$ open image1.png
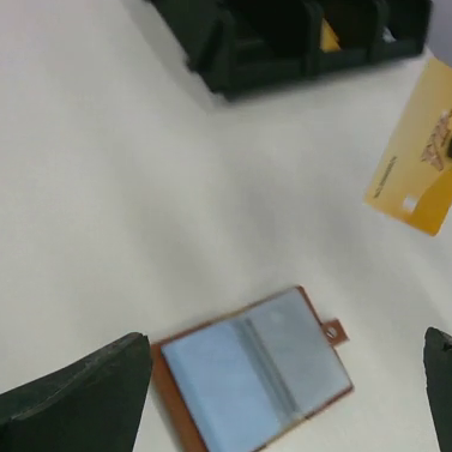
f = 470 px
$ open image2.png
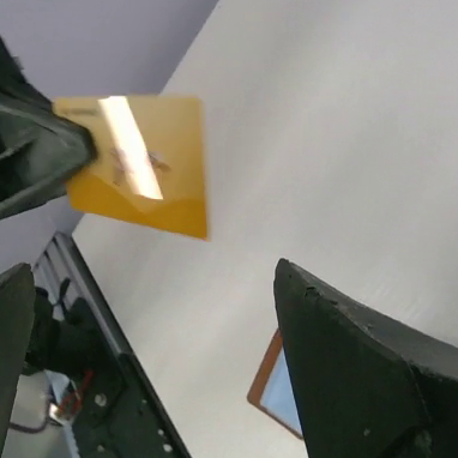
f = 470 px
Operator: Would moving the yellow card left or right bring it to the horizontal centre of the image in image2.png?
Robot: Right
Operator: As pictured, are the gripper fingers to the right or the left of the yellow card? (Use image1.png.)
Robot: Left
